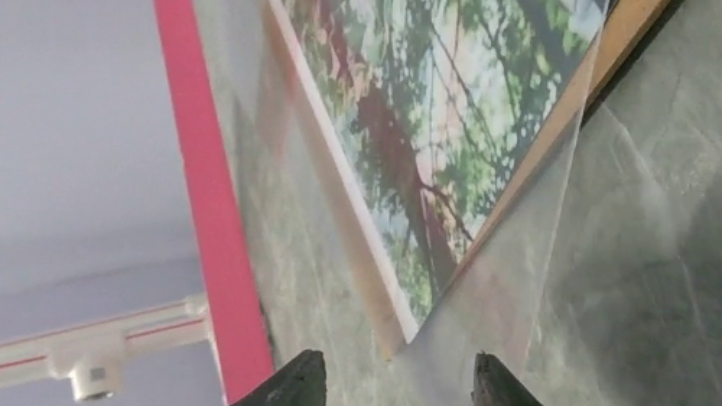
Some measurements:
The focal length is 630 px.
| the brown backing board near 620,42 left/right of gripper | Right. |
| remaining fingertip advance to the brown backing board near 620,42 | 2 centimeters. |
